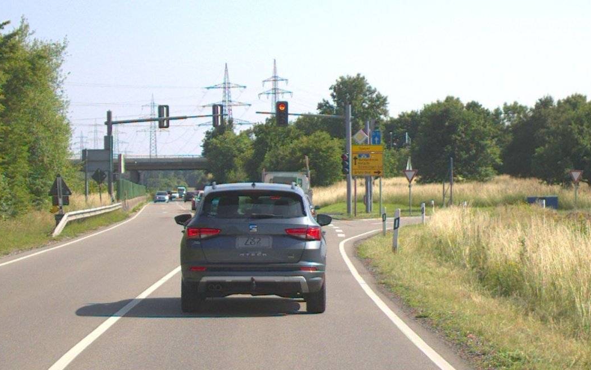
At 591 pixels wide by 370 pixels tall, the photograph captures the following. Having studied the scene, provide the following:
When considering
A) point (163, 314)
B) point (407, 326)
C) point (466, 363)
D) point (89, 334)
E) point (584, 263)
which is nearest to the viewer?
point (466, 363)

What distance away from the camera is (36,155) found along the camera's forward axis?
2873 inches

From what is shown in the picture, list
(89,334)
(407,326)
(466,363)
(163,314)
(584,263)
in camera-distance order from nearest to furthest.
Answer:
(466,363) < (89,334) < (407,326) < (163,314) < (584,263)

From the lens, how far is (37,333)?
1997 centimetres

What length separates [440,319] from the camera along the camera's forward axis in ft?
75.0

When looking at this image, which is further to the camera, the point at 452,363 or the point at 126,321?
the point at 126,321

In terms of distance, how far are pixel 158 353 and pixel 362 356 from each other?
6.18 ft

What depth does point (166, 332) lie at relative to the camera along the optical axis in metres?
20.3

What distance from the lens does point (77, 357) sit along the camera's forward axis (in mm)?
17073

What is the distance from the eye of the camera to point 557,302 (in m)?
26.3

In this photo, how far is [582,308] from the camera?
24.5 meters

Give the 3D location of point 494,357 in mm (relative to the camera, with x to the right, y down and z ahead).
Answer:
(1828, 1566, 17749)

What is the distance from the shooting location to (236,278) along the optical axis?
892 inches

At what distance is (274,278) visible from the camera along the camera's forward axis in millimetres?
22681

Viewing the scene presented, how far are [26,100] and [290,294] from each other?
51032mm

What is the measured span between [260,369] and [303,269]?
658 centimetres

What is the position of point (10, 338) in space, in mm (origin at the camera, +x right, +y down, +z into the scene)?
(-2827, 1511, 19160)

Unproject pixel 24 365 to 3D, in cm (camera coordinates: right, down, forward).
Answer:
(-231, 153, 1648)

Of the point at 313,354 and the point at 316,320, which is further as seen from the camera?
the point at 316,320

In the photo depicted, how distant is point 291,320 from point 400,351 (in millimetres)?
4265

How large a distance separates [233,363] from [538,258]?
42.7 ft

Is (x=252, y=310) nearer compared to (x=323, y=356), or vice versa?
(x=323, y=356)

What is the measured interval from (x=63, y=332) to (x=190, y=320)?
2503 millimetres
